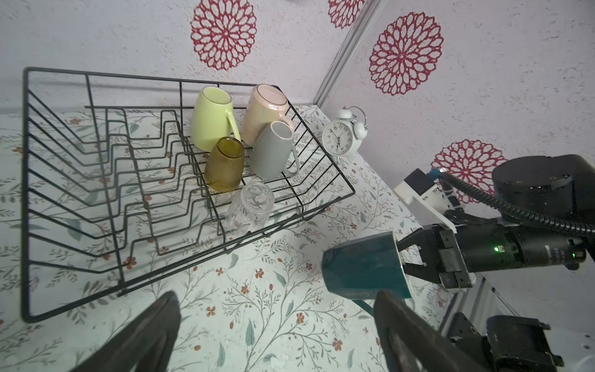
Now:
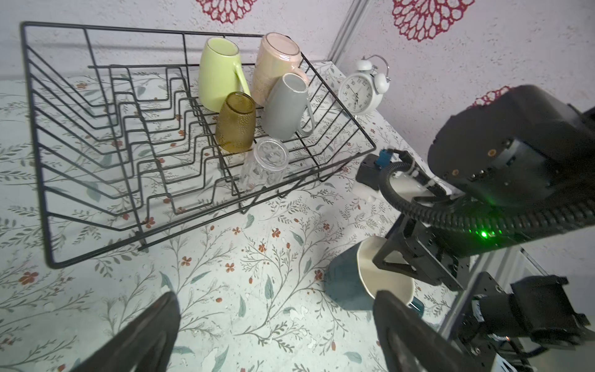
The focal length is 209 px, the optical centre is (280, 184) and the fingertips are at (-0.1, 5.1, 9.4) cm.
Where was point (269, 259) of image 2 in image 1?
[252, 301]
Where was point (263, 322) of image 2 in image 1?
[242, 371]
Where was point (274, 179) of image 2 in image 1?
[259, 221]
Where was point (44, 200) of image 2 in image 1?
[27, 239]
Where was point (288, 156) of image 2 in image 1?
[274, 196]
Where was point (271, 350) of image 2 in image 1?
out of view
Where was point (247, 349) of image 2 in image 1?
out of view
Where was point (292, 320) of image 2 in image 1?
[273, 369]
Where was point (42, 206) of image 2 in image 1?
[24, 247]
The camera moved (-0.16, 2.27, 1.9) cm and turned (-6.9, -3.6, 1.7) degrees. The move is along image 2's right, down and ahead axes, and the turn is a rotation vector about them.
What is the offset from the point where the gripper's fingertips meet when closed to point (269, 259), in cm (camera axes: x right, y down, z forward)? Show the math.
In image 1: (252, 301)
Lens distortion: small, but non-square pixels can throw off triangulation
Depth ≈ 33.9 cm
Right of the camera ≈ -1.7 cm
Down from the camera ≈ 11.4 cm
Offset = (right, down, depth) - fingertips = (-1.7, 11.4, 33.9) - (-0.1, 5.1, 9.4) = (-1.6, 6.3, 24.5) cm
Between the fingers? no
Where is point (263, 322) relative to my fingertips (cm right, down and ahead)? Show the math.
In image 1: (242, 371)
Lens distortion: small
Corrected for the turn = (242, 371) rotated by (6.9, 3.6, -1.7) degrees = (263, 329)
Shift in y = 329 - 322 = 7 px, too small to triangulate
Depth ≈ 29.2 cm
Right of the camera ≈ -2.3 cm
Down from the camera ≈ 18.1 cm
Offset = (right, down, depth) - fingertips = (-2.3, 18.1, 29.2) - (-0.1, 5.1, 9.4) = (-2.2, 13.0, 19.8) cm
Between the fingers? no
